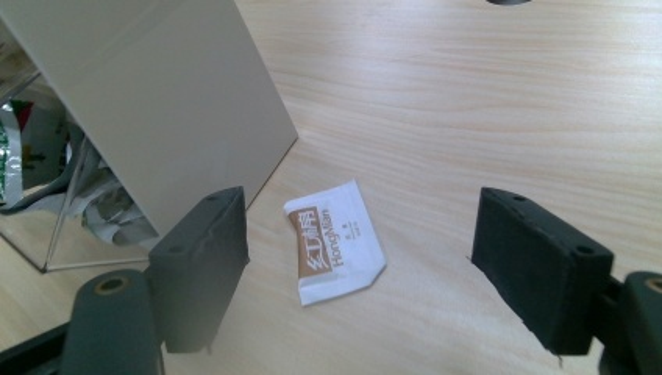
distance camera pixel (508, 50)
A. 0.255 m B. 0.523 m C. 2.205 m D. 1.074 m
A.

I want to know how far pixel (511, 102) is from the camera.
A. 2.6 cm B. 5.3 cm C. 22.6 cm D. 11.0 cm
C.

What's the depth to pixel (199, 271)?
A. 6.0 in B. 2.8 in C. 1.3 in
B.

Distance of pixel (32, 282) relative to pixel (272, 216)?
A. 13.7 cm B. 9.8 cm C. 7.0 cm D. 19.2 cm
D.

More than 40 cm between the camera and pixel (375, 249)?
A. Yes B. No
B.

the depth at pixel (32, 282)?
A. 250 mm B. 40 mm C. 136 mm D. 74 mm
A.

